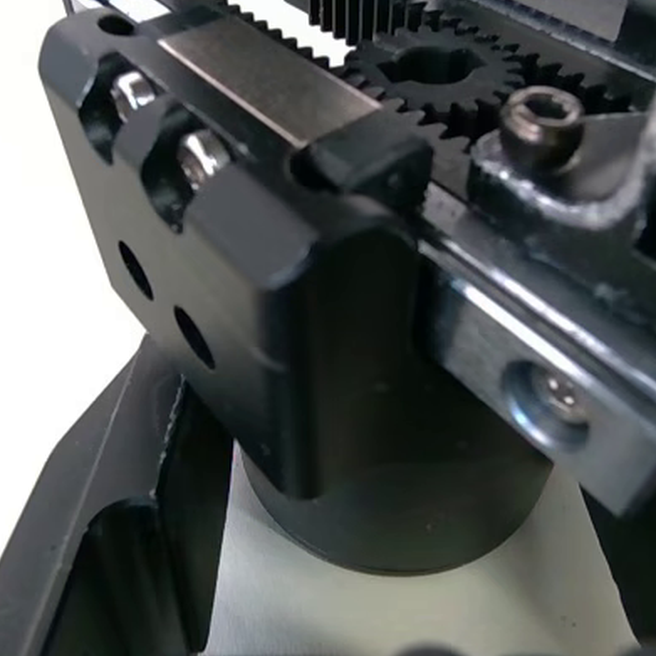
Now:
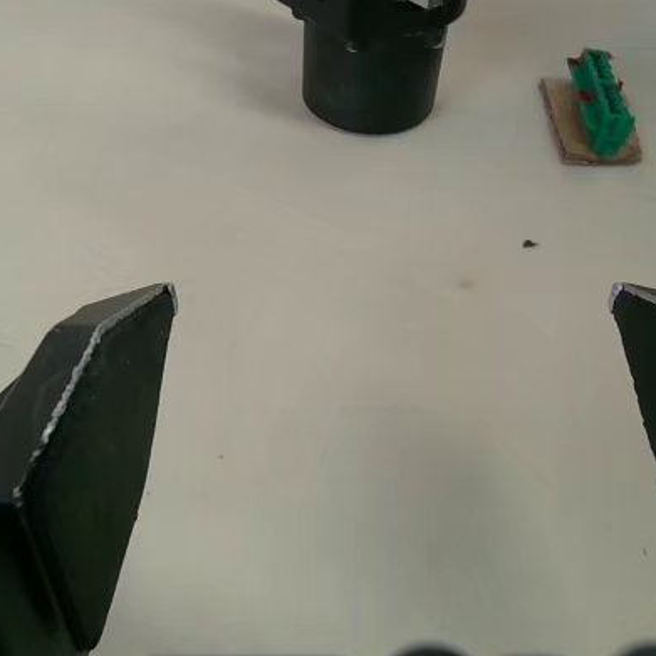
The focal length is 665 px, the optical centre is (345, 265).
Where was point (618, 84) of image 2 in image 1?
out of view
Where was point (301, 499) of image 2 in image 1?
out of view
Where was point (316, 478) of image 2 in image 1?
out of view
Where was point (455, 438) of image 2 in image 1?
out of view
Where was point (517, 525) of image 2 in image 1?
out of view
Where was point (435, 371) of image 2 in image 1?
out of view
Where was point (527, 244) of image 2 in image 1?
out of view
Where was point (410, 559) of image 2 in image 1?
out of view
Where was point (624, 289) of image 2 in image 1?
on the gripper
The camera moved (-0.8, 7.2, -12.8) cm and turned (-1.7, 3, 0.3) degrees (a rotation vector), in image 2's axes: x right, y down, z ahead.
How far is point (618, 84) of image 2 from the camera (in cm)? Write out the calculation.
In image 1: out of view, so can't triangulate
Depth by eye ≈ 22.4 cm
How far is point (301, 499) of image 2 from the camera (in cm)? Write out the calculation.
In image 1: out of view, so can't triangulate
Depth by eye ≈ 13.7 cm
